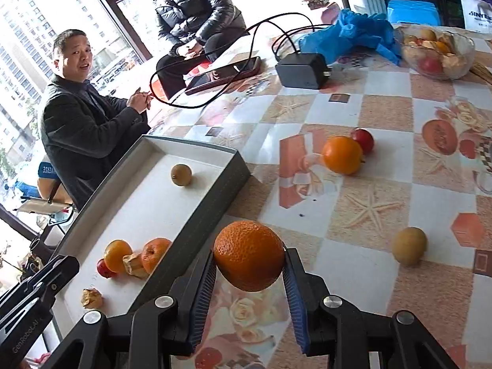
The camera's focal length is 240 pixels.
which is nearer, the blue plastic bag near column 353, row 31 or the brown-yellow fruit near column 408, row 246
the brown-yellow fruit
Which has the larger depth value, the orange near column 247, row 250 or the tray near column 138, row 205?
the tray
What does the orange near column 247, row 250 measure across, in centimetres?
approximately 3.4 cm
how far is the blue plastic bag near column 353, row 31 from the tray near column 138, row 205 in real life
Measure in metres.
approximately 0.390 m
